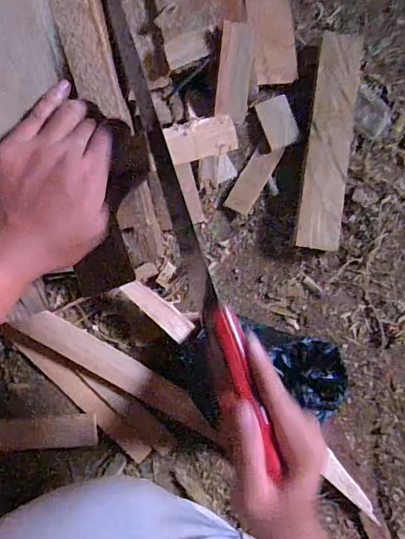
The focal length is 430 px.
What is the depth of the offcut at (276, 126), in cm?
51.4
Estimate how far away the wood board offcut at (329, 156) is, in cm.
50.9
